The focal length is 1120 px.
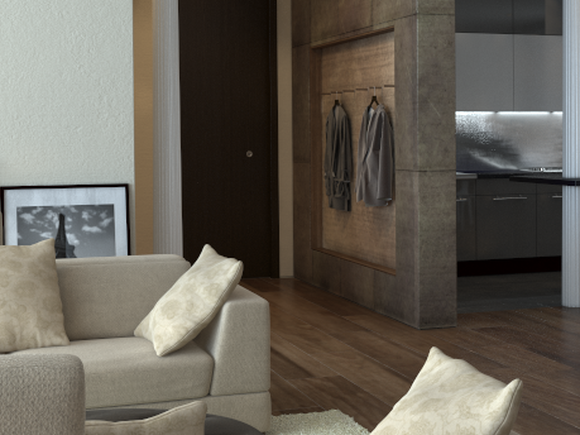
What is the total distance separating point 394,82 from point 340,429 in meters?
3.27

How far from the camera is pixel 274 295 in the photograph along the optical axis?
8.95 m

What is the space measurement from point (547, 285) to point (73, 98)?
14.6 ft

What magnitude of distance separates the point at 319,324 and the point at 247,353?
2937 mm

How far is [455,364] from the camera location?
8.29ft

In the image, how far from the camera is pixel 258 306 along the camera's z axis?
463 centimetres

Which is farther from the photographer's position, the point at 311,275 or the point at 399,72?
the point at 311,275

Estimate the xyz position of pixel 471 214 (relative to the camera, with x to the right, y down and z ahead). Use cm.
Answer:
(159, -2, 975)

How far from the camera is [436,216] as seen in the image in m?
7.20

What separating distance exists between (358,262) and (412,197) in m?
1.25

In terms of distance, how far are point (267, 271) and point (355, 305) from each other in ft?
6.08

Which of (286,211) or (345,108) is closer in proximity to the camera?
(345,108)

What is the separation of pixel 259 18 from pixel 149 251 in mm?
2230

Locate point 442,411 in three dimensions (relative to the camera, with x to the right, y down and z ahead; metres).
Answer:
(0.32, 0.40, 2.32)

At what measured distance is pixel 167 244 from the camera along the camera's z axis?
7.16 metres

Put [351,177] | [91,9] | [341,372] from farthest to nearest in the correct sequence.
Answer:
[351,177] → [91,9] → [341,372]

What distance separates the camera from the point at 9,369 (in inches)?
65.1

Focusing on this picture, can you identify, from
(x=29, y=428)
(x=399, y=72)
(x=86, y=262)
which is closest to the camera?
(x=29, y=428)

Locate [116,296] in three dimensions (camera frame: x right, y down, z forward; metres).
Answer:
(-0.75, 0.34, 5.05)

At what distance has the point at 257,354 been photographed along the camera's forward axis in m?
4.64

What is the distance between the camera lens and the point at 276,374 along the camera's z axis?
6.00 meters

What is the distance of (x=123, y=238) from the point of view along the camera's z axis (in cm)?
660

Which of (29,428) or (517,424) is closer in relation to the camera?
(29,428)
